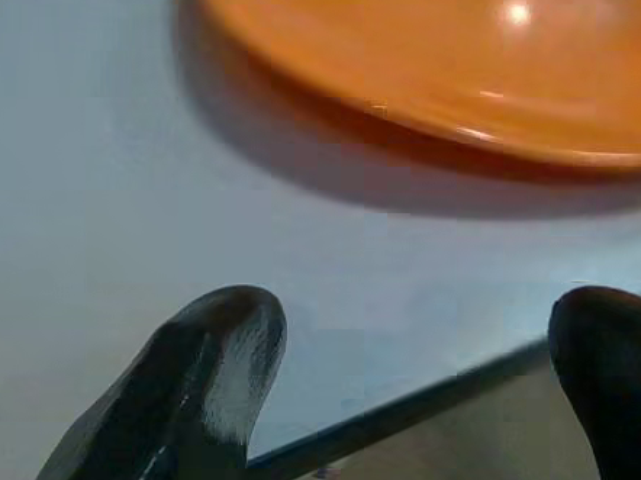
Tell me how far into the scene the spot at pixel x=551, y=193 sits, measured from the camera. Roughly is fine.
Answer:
6 in
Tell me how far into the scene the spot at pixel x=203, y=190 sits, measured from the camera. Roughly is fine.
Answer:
6 in
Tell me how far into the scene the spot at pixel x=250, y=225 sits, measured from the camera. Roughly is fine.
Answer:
5 in
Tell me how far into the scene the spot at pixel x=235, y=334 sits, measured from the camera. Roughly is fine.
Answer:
3 in
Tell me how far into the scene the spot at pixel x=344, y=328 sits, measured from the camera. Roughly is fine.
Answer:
5 in
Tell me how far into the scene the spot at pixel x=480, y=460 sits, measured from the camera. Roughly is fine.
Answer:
34 in
